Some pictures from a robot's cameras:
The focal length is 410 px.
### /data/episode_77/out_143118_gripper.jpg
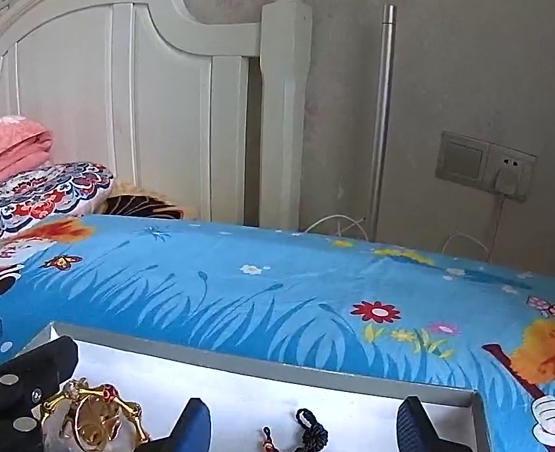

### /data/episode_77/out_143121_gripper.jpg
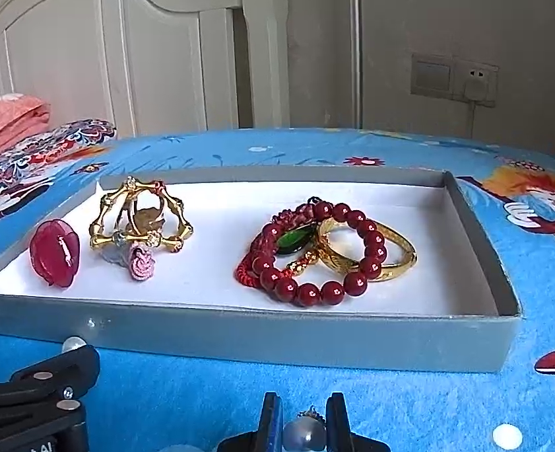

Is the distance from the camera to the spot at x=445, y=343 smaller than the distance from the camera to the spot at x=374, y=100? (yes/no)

Yes

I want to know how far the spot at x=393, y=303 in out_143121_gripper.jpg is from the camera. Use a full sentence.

The spot at x=393, y=303 in out_143121_gripper.jpg appears at a camera distance of 0.200 m.

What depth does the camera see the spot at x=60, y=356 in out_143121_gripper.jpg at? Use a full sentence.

The spot at x=60, y=356 in out_143121_gripper.jpg appears at a camera distance of 0.142 m.

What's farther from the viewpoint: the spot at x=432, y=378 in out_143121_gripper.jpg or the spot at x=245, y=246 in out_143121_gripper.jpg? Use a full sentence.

Comparing the spot at x=245, y=246 in out_143121_gripper.jpg and the spot at x=432, y=378 in out_143121_gripper.jpg, the more distant object is the spot at x=245, y=246 in out_143121_gripper.jpg.

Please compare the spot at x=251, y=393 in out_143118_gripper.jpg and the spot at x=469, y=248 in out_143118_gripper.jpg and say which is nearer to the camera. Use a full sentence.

Looking at the spot at x=251, y=393 in out_143118_gripper.jpg and the spot at x=469, y=248 in out_143118_gripper.jpg, what sits nearer the lens is the spot at x=251, y=393 in out_143118_gripper.jpg.

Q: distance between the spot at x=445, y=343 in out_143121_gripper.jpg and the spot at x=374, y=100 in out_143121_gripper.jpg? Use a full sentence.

The spot at x=445, y=343 in out_143121_gripper.jpg and the spot at x=374, y=100 in out_143121_gripper.jpg sit about 0.765 m from each other.

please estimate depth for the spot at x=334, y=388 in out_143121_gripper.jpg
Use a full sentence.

The estimated depth of the spot at x=334, y=388 in out_143121_gripper.jpg from the camera is 0.157 m.

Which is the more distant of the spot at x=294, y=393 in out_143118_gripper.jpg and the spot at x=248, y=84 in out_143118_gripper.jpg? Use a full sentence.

Of the spot at x=294, y=393 in out_143118_gripper.jpg and the spot at x=248, y=84 in out_143118_gripper.jpg, the more remote from the camera is the spot at x=248, y=84 in out_143118_gripper.jpg.

